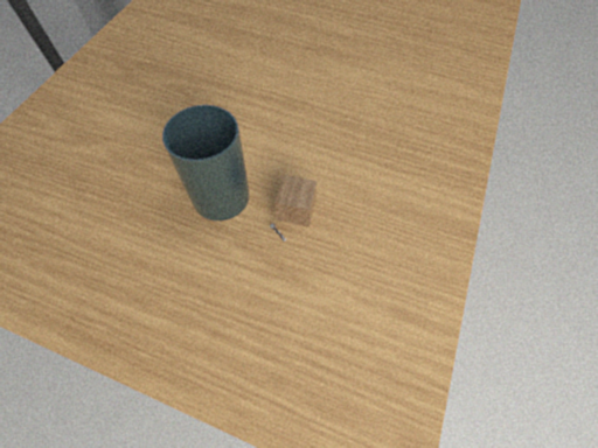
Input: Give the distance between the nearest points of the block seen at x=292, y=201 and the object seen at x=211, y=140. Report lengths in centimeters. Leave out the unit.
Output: 5
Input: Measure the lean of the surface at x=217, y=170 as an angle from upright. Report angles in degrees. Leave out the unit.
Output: 1
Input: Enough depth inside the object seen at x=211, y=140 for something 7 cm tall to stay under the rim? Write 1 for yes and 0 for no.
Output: 1
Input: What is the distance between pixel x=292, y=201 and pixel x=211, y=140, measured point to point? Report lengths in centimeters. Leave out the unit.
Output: 15
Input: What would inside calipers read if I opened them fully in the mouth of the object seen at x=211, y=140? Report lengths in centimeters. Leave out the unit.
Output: 9
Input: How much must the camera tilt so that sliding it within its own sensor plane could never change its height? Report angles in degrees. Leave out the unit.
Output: 30
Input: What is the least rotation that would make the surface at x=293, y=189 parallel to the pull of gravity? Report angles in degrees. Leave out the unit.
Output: 90
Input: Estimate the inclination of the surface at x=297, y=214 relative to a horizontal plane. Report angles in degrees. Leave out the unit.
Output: 90
